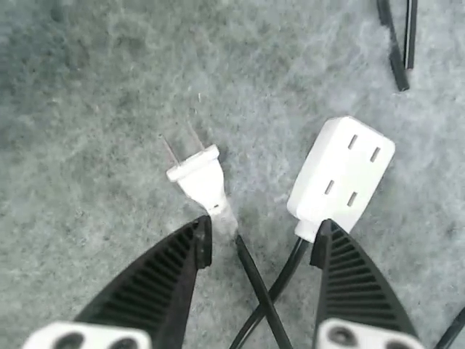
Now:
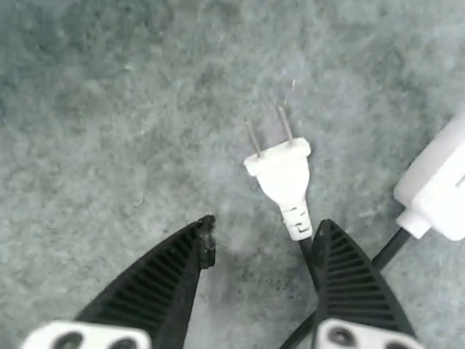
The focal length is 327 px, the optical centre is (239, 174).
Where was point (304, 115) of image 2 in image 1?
[213, 123]
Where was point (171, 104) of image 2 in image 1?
[97, 127]
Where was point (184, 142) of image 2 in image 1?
[113, 157]
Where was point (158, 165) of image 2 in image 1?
[91, 180]
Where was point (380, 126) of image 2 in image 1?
[280, 124]
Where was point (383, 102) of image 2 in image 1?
[278, 103]
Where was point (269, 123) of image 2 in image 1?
[185, 133]
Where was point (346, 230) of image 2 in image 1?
[269, 217]
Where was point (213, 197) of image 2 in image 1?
[145, 202]
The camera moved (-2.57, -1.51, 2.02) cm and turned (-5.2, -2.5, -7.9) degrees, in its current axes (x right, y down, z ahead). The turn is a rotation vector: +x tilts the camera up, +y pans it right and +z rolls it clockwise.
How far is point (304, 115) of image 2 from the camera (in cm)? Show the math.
In image 1: (213, 123)
Lens distortion: small
Corrected for the turn = (213, 123) rotated by (5.2, 2.5, 7.9) degrees = (236, 90)
Parallax in x = 236 - 304 = -68 px
Pixels from centre = 236 - 239 = -3 px
Depth = (focal length × move right - pixels from centre × move ahead) / parallax = (327 × (-2.57) - (-3) × 2.02) / (-68) = (-840.39 - (-6.06)) / (-68) = -834.33 / (-68) = 12.3 cm
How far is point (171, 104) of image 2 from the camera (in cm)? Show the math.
In image 1: (97, 127)
Lens distortion: small
Corrected for the turn = (97, 127) rotated by (5.2, 2.5, 7.9) degrees = (121, 79)
Parallax in x = 121 - 171 = -50 px
Pixels from centre = 121 - 239 = -118 px
Depth = (focal length × move right - pixels from centre × move ahead) / parallax = (327 × (-2.57) - (-118) × 2.02) / (-50) = (-840.39 - (-238.36)) / (-50) = -602.03 / (-50) = 12.0 cm
